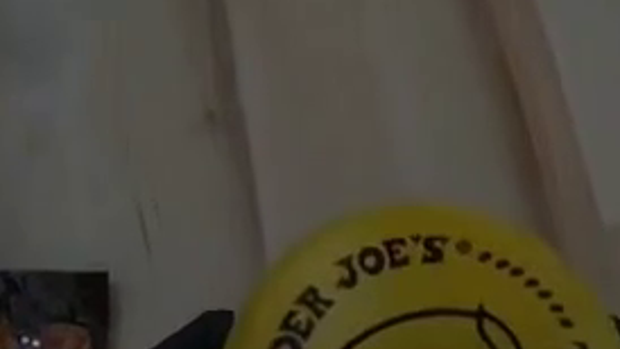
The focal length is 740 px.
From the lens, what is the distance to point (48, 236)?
0.20 metres

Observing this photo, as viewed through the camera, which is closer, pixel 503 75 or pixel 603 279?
pixel 603 279

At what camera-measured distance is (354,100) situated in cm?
21.3

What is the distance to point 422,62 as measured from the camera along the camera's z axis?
0.714ft

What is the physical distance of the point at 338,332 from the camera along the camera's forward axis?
0.08 metres

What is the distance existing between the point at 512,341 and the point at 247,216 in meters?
0.13

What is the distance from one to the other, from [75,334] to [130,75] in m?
0.07

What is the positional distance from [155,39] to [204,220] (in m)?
0.06

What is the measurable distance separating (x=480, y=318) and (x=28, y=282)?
0.466ft

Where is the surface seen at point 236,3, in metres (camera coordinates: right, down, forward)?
(-0.022, -0.051, 0.225)

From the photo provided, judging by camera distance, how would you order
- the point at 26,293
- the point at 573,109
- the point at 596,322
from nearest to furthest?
the point at 596,322
the point at 26,293
the point at 573,109

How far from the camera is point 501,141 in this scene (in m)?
0.21

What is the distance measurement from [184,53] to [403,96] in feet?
0.21

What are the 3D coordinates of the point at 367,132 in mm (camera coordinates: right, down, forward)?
(17, -12, 210)

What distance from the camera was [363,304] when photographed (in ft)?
0.28

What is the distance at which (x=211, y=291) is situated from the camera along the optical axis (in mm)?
194

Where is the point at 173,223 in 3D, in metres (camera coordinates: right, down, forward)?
(-0.037, 0.013, 0.201)

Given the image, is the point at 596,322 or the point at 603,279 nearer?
the point at 596,322

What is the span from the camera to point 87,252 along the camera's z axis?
19.8cm

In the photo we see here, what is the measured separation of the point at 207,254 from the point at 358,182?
0.05 m

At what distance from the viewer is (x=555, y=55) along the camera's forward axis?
218mm

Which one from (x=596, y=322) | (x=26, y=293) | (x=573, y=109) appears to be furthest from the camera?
(x=573, y=109)

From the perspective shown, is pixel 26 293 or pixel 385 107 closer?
pixel 26 293
